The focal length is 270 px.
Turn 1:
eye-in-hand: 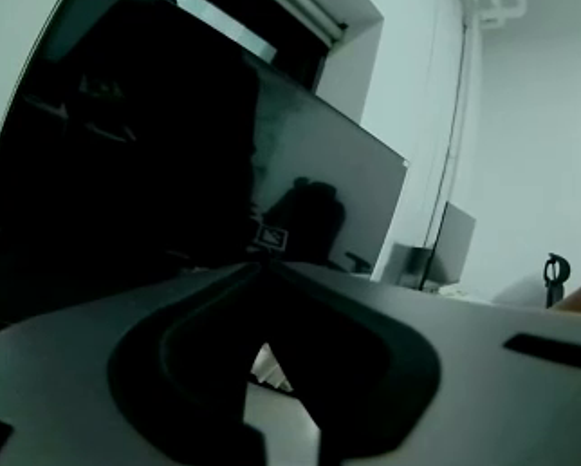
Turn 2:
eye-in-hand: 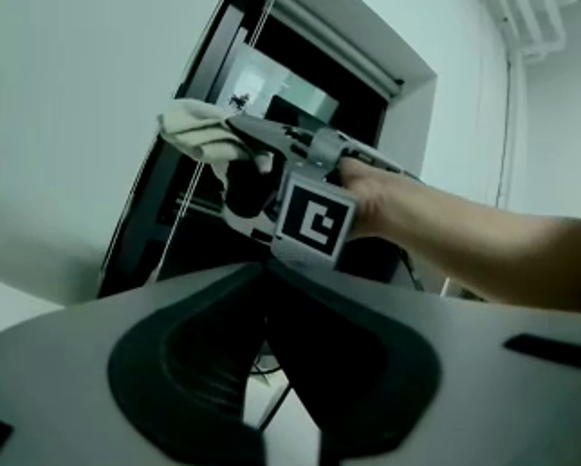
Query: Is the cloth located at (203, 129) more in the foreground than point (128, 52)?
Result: yes
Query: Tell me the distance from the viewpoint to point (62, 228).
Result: 1.8 feet
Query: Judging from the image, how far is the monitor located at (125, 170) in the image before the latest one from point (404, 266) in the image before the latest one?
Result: 3.8 feet
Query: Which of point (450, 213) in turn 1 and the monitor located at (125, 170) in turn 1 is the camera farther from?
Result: point (450, 213) in turn 1
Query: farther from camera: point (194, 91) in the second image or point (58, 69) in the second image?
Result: point (194, 91) in the second image
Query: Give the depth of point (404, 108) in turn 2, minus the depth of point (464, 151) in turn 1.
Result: -1.7 feet
